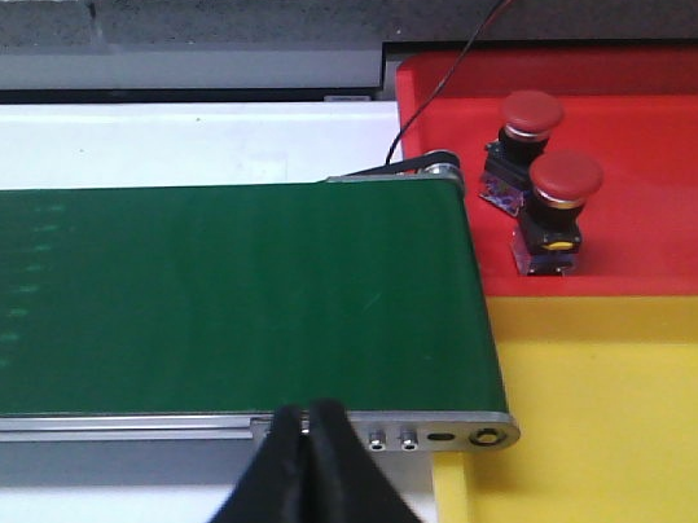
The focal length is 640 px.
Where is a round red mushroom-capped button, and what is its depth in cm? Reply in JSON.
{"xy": [530, 111], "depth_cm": 39.2}
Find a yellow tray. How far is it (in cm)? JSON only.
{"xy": [601, 508], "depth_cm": 30.7}
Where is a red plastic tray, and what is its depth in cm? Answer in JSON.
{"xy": [644, 106], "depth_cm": 51.4}
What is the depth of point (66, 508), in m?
0.323
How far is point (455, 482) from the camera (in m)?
0.291
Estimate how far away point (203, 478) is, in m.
0.330
